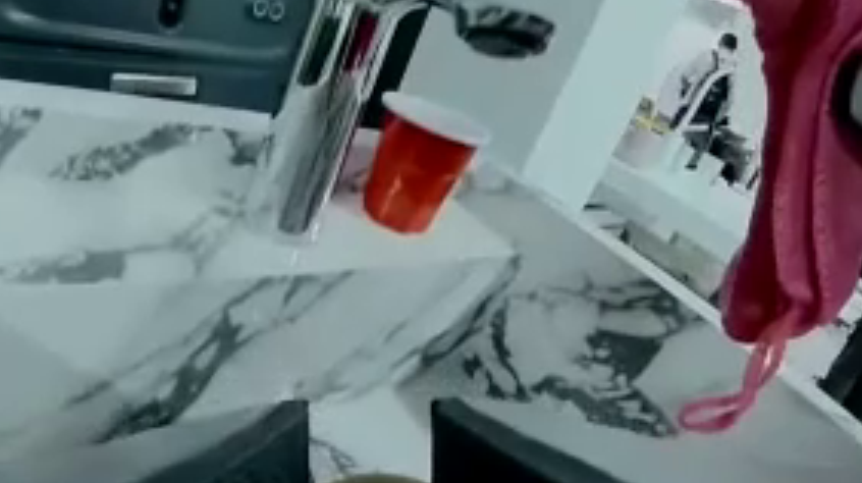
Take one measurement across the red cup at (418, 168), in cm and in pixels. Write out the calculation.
Actual size ≈ 5.7 cm
Edges: (373, 153), (460, 182)
Size in the image = √((460 - 373)² + (182 - 153)²) = 92 px
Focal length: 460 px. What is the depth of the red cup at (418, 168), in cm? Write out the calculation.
Distance from the camera = focal length · actual size / size in the image = 460 · 5.7 / 92 = 28.5 cm
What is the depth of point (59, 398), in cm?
17.9
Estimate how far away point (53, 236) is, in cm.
17.7
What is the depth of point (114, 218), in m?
0.206
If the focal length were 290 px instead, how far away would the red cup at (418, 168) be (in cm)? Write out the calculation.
Distance from the camera = focal length · actual size / size in the image = 290 · 5.7 / 92 = 18.0 cm
